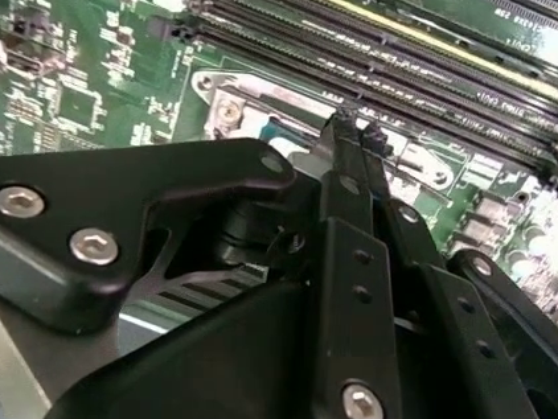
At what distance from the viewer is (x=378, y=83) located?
180 millimetres

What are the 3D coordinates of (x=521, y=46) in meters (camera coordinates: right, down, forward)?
(0.080, -0.053, 0.166)

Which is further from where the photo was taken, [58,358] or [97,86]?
[97,86]

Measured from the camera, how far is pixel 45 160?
0.083 metres

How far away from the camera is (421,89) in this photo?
17.5 centimetres

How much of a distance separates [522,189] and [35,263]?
0.174m

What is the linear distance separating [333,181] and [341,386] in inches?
2.37

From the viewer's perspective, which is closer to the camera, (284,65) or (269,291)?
(269,291)

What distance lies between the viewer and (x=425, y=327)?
0.299ft

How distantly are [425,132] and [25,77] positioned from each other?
15.3 centimetres

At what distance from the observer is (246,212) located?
0.351ft

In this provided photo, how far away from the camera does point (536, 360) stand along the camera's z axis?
98 millimetres

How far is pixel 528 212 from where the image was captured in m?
0.195

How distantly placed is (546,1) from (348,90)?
0.067m

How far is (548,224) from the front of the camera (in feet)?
0.644

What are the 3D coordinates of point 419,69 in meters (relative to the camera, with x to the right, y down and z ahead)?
(0.048, -0.047, 0.173)

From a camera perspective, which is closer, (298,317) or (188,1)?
(298,317)

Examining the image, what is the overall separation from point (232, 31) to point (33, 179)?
11.8cm

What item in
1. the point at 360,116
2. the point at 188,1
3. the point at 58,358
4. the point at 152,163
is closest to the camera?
the point at 58,358

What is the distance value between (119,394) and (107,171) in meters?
0.040

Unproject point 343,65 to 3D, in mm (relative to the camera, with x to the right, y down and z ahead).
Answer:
(22, -49, 176)

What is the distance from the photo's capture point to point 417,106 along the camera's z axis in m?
0.182

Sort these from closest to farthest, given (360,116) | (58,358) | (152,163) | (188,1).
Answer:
(58,358), (152,163), (188,1), (360,116)
